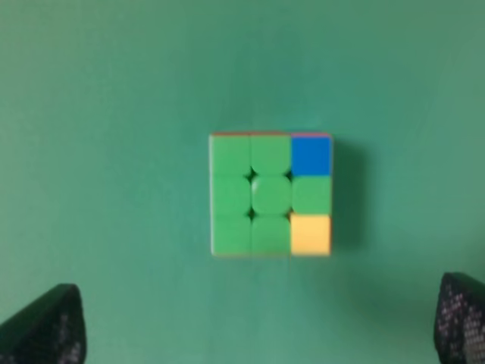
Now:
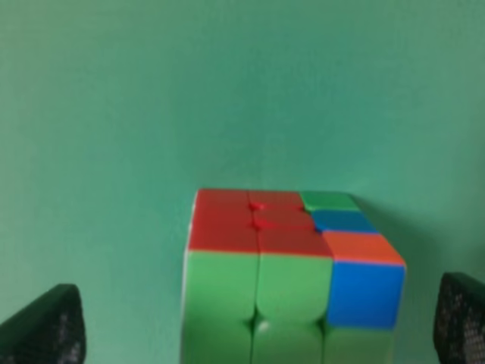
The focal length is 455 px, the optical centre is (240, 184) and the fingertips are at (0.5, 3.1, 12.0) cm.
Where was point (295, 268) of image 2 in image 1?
[270, 142]
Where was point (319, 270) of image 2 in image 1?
[284, 143]
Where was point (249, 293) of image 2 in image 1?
[247, 158]
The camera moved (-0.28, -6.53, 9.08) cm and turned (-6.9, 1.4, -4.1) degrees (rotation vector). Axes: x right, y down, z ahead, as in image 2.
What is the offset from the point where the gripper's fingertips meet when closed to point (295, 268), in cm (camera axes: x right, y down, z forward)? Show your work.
In image 1: (270, 142)
Lens distortion: small
Without the rotation = (270, 142) rotated by (6.9, -1.4, 4.1) degrees = (264, 88)
Shift in y = 88 - 268 = -180 px
Pixels from centre = 88 - 184 = -96 px
Depth = (focal length · move down - pixels from centre · move ahead) / shift = (455 · (-6.53) - (-96) · 9.08) / (-180) = (-2971.15 - (-871.68)) / (-180) = -2099.47 / (-180) = 11.7 cm
Right of the camera = (x - centre x) · depth / focal length = (295 - 240) · 11.7 / 455 = 1.4 cm
Down from the camera = (y - centre y) · depth / focal length = (268 - 184) · 11.7 / 455 = 2.2 cm
Offset = (right, down, depth) - fingertips = (1.4, 2.2, 11.7) - (0.5, 3.1, 12.0) = (0.9, -0.9, -0.3) cm
Would the fingertips close on that exact spot? yes
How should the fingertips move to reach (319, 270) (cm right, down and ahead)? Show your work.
In image 1: (284, 143)
Lens distortion: small
Without the rotation = (284, 143) rotated by (6.9, -1.4, 4.1) degrees = (278, 90)
Shift in y = 90 - 270 = -180 px
Pixels from centre = 90 - 184 = -94 px
Depth = (focal length · move down - pixels from centre · move ahead) / shift = (455 · (-6.53) - (-94) · 9.08) / (-180) = (-2971.15 - (-853.52)) / (-180) = -2117.63 / (-180) = 11.8 cm
Right of the camera = (x - centre x) · depth / focal length = (319 - 240) · 11.8 / 455 = 2.0 cm
Down from the camera = (y - centre y) · depth / focal length = (270 - 184) · 11.8 / 455 = 2.2 cm
Offset = (right, down, depth) - fingertips = (2.0, 2.2, 11.8) - (0.5, 3.1, 12.0) = (1.5, -0.9, -0.2) cm
Would the fingertips close on that exact spot? yes
